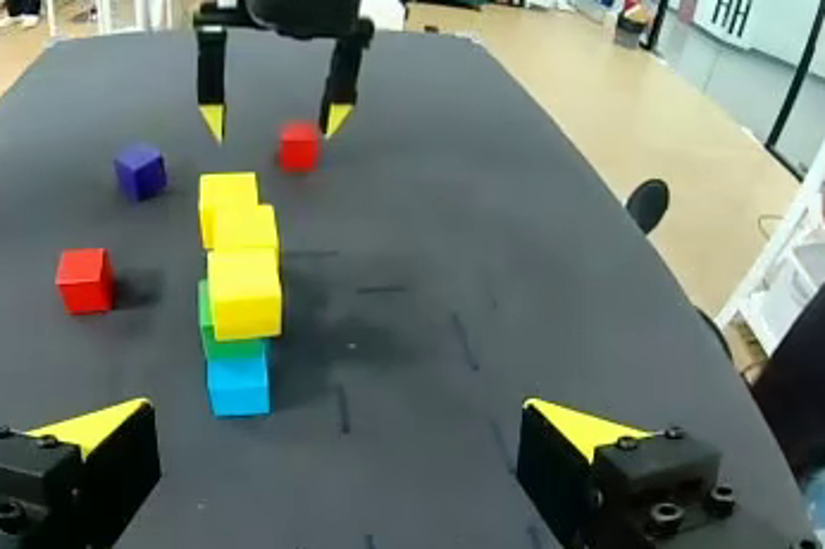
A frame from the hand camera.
Question: If air were blown at the yellow cube at pixel <242, 278> from the photo's middle outward, which way would the yellow cube at pixel <242, 278> be pushed, right or left?
Answer: left

Question: Sweeping the gripper from the image's right edge toward its left edge, which object does it meet first, the red cube at pixel <84, 278> or the yellow cube at pixel <242, 278>?
Answer: the yellow cube

Question: Someone ordered these by distance from the lens, farthest first: the yellow cube at pixel <242, 278>, then the purple cube at pixel <141, 165>. Is that correct or wrong?
Answer: wrong

Question: Which side of the blue cube at pixel <237, 380> would I tap, right or left as seen in the image, to move it closer to the red cube at pixel <84, 278>?
Answer: right

Question: Would the centre of the photo get closer to the blue cube at pixel <237, 380> if the blue cube at pixel <237, 380> were nudged slightly rightward?
Answer: yes

